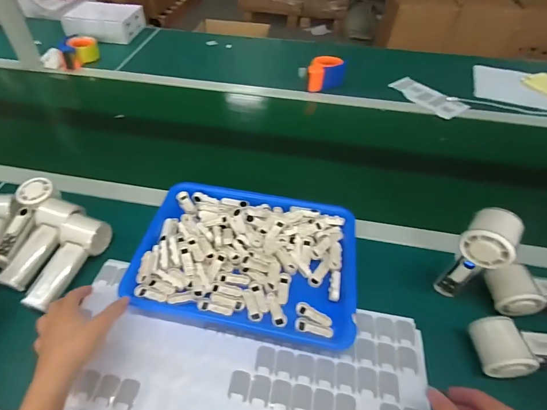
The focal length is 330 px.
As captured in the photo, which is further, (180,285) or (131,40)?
(131,40)

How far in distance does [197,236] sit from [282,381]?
0.805 feet

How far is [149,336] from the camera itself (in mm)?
432

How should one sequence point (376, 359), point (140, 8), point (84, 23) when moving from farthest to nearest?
point (140, 8), point (84, 23), point (376, 359)

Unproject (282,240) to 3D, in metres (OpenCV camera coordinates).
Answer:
(0.013, 0.059, 0.538)

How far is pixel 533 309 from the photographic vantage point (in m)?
0.477

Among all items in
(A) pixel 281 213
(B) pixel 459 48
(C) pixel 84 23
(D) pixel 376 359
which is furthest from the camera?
(B) pixel 459 48

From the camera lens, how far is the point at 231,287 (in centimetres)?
48.8

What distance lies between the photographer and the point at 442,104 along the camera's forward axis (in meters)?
0.886

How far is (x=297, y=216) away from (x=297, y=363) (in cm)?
23.0

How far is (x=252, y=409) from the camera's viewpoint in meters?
0.394

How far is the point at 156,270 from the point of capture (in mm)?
484

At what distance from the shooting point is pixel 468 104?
2.926ft

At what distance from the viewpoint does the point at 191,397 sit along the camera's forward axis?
1.303 feet

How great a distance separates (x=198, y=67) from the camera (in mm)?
1150

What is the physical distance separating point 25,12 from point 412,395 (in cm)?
183.6

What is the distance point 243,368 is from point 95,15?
1095 mm

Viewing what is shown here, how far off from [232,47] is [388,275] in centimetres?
87.1

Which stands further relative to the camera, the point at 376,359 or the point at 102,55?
the point at 102,55

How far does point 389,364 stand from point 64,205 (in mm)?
548

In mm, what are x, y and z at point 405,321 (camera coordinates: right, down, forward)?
(186, 166, 485)

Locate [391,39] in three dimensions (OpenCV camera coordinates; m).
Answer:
(0.753, -1.070, 2.192)
